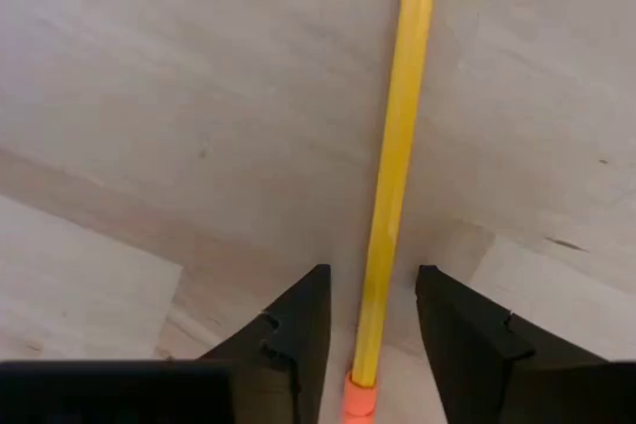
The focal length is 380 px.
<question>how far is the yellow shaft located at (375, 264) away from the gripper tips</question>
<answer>0.7 centimeters</answer>
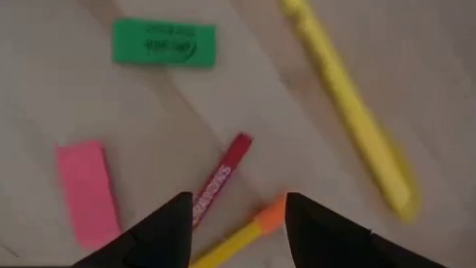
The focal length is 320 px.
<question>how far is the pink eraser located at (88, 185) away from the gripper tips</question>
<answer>7.5 centimeters</answer>
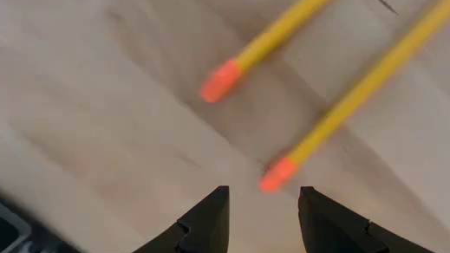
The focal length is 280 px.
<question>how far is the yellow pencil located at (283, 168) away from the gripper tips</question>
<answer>4.4 centimeters</answer>
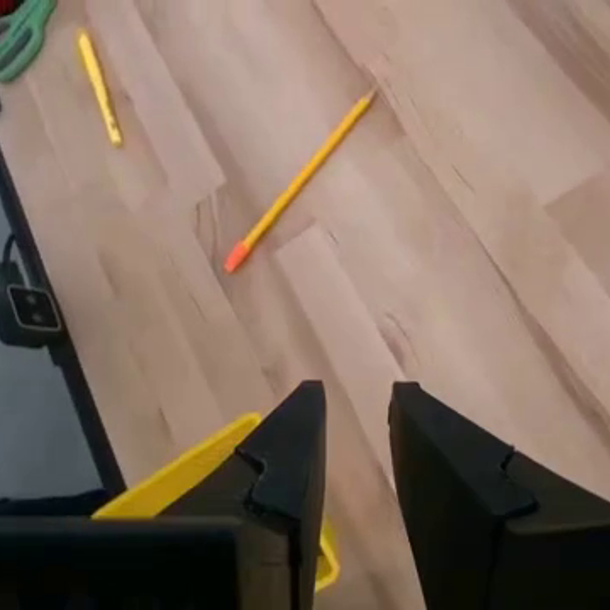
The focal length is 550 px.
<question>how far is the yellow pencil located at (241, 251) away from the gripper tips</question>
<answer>34.0 centimeters</answer>
